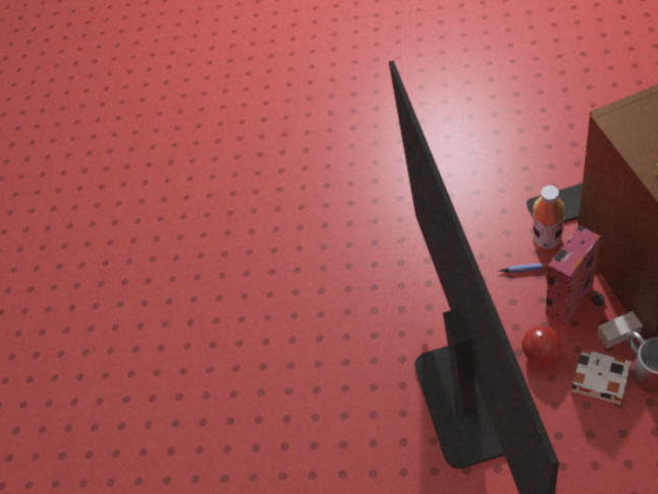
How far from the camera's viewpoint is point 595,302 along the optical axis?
1448mm

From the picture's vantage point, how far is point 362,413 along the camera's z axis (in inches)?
56.20

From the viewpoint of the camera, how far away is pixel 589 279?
4.680 feet

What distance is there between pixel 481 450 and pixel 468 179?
0.577m

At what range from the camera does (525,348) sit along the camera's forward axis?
1386mm

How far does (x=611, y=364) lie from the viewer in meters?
1.357

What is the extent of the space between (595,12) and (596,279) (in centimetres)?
72.0

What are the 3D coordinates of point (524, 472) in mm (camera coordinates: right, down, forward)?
(247, 285, 1020)

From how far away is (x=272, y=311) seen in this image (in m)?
1.579

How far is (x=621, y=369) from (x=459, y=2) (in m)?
1.025

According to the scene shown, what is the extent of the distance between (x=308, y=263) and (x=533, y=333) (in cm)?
47.2

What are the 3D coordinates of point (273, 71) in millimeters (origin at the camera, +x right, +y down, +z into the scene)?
(-131, -419, 1952)

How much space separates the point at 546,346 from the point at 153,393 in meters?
0.721

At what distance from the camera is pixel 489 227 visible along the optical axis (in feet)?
5.216

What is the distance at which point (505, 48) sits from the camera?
72.87 inches

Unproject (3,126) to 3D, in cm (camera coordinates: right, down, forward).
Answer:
(-79.6, -29.6, 202.3)

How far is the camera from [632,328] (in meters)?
1.385
